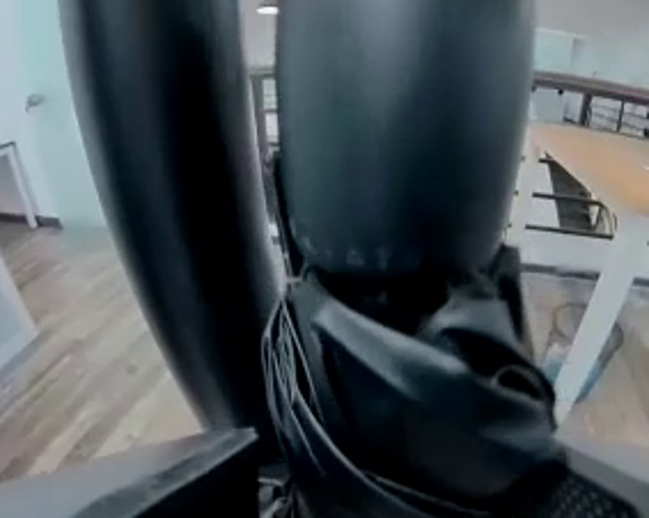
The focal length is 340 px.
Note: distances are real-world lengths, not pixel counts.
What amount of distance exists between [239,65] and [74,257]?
263.5 cm

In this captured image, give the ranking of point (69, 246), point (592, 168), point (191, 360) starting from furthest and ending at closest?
point (69, 246) > point (592, 168) > point (191, 360)

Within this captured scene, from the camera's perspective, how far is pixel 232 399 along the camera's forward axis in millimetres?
135

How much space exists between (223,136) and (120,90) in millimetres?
28

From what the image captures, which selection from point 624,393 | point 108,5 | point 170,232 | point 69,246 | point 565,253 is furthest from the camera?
point 69,246

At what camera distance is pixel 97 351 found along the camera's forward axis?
4.520ft

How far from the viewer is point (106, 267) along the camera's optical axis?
199.6 cm

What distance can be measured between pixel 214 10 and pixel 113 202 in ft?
0.187

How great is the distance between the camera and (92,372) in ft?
4.171

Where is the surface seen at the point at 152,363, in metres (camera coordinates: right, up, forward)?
(-0.689, -0.407, 1.312)

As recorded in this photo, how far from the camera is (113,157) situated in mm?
84

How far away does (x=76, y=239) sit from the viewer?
239.4 cm

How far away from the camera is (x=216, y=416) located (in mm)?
140

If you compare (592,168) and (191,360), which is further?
(592,168)

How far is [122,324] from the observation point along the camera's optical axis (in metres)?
1.526

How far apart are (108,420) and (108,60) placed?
53.71 inches

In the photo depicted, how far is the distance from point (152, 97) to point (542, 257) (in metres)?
1.922

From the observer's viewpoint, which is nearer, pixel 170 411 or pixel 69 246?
pixel 170 411

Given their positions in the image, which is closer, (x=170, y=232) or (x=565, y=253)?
(x=170, y=232)

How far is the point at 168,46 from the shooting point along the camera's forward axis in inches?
2.82

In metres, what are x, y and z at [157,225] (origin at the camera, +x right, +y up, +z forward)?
(-0.046, 0.009, 0.092)

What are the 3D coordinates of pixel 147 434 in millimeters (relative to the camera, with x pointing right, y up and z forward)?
(-591, -563, 1032)

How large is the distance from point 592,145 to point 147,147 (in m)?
1.268
